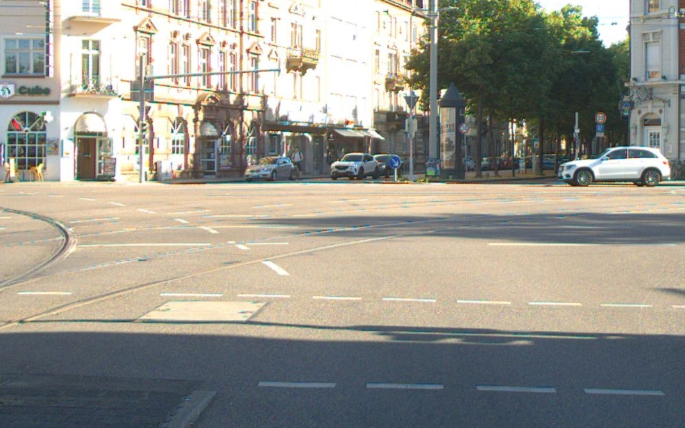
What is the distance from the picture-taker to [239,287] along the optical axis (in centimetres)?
1142

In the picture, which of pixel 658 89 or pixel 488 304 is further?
pixel 658 89

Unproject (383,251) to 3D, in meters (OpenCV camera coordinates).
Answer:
(0.56, 0.48, 15.37)

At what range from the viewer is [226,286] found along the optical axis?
11.6 m

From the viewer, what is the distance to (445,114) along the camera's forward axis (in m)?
64.8

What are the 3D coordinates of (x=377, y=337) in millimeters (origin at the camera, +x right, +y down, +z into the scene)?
(279, 908, 8733)

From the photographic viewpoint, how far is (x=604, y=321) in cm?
962

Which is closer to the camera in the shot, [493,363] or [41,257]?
[493,363]

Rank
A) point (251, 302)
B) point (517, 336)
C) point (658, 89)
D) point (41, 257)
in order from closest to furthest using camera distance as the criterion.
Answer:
point (517, 336)
point (251, 302)
point (41, 257)
point (658, 89)

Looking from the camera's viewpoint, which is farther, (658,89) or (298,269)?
(658,89)

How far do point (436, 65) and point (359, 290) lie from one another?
189 ft

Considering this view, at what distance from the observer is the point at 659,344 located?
8.60 m

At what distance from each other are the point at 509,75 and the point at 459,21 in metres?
4.48

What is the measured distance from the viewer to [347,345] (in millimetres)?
8387

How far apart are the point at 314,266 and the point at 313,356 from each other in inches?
221

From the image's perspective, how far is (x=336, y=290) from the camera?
36.9 ft

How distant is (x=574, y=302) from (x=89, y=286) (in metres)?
4.79

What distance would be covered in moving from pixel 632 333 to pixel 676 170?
3846 centimetres

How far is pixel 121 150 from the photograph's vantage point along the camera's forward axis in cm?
6013

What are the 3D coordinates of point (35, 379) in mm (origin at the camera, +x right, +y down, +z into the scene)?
(-1893, 972, 7236)

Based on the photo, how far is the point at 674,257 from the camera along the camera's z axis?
48.2 ft

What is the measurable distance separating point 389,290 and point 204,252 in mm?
4737

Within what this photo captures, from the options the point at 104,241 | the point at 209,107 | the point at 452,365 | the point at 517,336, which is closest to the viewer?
the point at 452,365
